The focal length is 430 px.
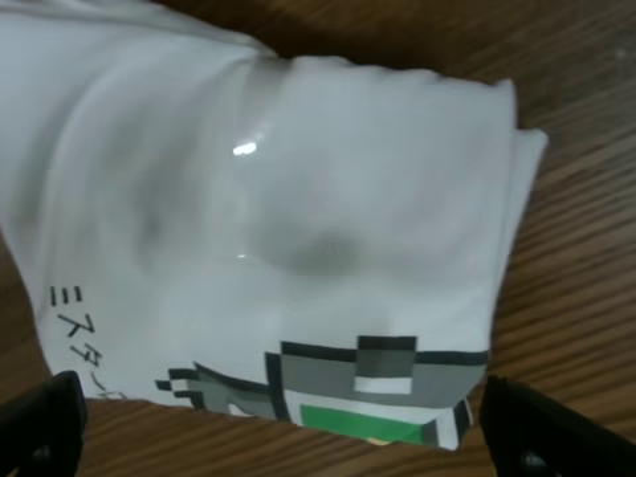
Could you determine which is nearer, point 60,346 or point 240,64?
point 240,64

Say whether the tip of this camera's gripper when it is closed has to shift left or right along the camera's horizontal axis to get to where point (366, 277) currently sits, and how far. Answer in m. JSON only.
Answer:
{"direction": "right", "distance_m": 0.021}

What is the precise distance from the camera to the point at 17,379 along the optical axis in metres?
0.22

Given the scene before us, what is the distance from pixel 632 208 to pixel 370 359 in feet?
0.35

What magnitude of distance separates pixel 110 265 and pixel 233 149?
0.07 meters

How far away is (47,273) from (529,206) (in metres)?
0.18

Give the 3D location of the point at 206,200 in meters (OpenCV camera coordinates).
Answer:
(-0.034, -0.012, 0.130)

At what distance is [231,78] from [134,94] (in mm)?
30

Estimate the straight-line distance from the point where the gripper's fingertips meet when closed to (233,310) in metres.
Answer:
0.06

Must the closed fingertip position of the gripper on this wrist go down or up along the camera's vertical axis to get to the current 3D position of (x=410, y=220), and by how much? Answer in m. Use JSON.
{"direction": "up", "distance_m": 0.040}

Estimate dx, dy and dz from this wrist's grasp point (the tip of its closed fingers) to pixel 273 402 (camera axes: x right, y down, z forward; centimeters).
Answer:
(-1.1, 2.8, 6.8)

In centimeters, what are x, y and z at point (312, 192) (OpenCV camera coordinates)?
(-0.2, -1.3, 12.7)

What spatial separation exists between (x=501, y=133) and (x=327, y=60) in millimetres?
52

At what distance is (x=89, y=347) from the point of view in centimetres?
16.7

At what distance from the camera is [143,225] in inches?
5.46

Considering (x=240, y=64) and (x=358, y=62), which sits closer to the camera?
(x=240, y=64)

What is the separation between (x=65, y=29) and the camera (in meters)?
0.12

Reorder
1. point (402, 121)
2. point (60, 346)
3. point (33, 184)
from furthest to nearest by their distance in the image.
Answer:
1. point (60, 346)
2. point (33, 184)
3. point (402, 121)

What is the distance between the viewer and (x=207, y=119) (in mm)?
122

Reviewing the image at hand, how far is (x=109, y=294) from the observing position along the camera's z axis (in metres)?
0.15

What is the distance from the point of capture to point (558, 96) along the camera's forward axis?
14.2cm

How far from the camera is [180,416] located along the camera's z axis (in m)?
0.22

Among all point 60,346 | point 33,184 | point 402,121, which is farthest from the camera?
point 60,346

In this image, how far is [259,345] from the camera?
0.486 ft

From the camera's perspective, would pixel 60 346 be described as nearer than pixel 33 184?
No

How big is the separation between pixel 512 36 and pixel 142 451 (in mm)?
263

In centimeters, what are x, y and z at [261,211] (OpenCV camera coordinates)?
(-1.7, -0.8, 12.9)
